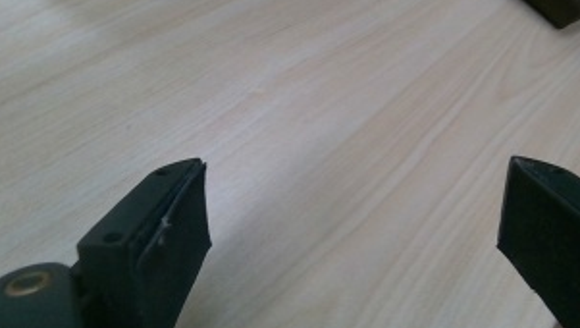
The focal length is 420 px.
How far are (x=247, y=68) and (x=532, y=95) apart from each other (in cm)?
15.4

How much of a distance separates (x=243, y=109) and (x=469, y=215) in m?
0.102

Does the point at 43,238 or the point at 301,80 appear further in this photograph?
the point at 301,80

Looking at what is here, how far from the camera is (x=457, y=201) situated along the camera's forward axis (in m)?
0.172

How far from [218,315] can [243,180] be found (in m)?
0.046

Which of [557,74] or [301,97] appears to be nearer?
[301,97]

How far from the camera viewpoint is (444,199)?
17.1 centimetres

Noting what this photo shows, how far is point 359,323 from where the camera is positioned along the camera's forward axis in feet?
0.458

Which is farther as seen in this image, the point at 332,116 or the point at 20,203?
the point at 332,116

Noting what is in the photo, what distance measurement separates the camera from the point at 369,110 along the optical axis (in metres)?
0.182

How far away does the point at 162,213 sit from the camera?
3.05 inches

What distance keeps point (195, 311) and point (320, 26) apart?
136 mm

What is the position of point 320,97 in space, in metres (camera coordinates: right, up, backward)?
(0.013, 0.028, -0.178)

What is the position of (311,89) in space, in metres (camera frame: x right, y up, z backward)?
(0.009, 0.032, -0.178)

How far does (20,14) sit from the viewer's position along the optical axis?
158mm

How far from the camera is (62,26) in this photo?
0.161 metres

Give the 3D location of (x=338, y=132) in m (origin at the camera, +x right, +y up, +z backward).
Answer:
(0.020, 0.013, -0.172)

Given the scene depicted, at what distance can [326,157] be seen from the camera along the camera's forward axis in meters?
0.165

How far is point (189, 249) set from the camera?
8.9 centimetres

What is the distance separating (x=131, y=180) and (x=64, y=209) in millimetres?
21

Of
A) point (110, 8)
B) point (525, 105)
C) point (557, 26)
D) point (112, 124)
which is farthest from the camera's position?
point (557, 26)

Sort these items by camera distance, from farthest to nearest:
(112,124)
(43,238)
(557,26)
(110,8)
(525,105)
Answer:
(557,26)
(525,105)
(110,8)
(112,124)
(43,238)

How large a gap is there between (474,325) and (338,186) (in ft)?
0.233
